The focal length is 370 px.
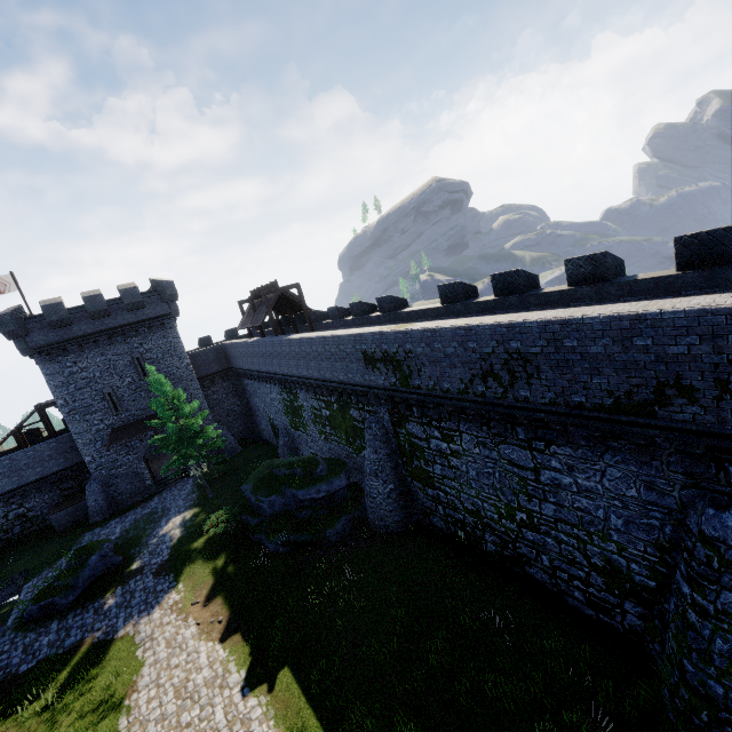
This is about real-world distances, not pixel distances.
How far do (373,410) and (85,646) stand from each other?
17.0m

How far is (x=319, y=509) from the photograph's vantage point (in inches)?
787

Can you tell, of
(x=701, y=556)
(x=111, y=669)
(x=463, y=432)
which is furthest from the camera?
(x=111, y=669)

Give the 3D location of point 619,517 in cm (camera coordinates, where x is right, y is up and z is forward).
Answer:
(704, -421, 1016)

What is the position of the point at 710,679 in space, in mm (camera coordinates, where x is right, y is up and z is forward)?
(7460, -6792, 7918)

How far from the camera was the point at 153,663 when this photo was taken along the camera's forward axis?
14.8m

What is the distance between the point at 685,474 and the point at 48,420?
1669 inches

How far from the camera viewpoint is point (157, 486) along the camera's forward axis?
106ft

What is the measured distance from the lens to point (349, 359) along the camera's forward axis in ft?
58.7

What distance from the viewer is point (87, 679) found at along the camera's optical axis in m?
14.9

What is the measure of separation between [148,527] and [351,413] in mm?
17706

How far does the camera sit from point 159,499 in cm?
2995

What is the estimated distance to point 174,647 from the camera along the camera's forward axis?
1525 centimetres

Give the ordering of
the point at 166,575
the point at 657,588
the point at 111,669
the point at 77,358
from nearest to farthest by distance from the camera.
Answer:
the point at 657,588 < the point at 111,669 < the point at 166,575 < the point at 77,358

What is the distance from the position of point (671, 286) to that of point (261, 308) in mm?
24478

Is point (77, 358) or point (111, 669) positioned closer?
point (111, 669)

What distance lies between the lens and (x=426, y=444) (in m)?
16.2

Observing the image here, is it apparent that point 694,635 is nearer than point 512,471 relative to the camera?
Yes

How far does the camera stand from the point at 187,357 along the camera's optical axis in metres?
33.2

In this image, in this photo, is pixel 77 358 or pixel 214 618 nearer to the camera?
pixel 214 618

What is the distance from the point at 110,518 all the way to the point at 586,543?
32.9m

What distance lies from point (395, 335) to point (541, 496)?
7582 mm

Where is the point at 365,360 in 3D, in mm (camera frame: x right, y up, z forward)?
(-26, 236, 16781)
